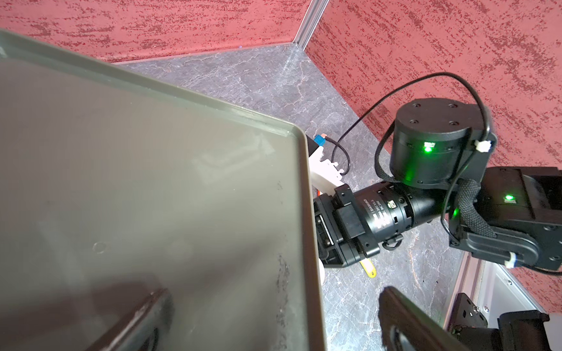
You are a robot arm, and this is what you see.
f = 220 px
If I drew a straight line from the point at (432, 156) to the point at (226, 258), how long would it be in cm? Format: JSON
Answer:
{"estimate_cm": 18.0}
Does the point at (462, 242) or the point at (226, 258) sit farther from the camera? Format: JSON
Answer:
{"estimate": "point at (462, 242)"}
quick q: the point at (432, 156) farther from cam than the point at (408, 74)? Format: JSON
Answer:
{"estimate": false}
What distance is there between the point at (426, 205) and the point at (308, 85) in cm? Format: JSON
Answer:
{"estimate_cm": 47.2}
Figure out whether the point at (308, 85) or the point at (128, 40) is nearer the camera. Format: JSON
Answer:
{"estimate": "point at (128, 40)"}
